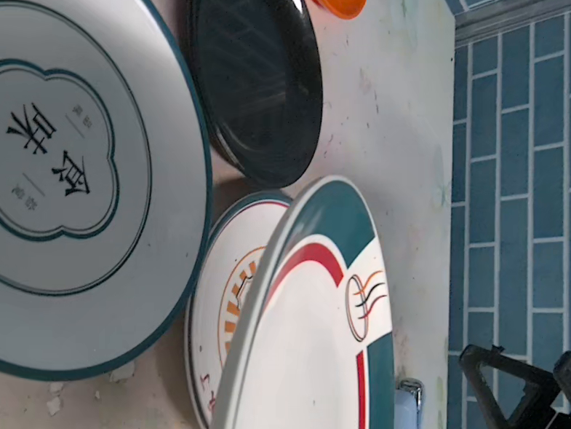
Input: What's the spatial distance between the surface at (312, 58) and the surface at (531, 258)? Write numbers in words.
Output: Fifty-four centimetres
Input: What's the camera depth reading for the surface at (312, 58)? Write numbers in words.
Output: Forty centimetres
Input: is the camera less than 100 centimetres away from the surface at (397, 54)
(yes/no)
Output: Yes
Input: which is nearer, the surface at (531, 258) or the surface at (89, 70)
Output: The surface at (89, 70)
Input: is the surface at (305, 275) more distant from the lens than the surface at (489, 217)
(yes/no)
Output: No
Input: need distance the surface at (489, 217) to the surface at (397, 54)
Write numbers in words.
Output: Thirty-three centimetres
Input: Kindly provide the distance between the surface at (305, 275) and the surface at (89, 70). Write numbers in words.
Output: Fifteen centimetres
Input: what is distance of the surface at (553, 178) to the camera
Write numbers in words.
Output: Eighty centimetres
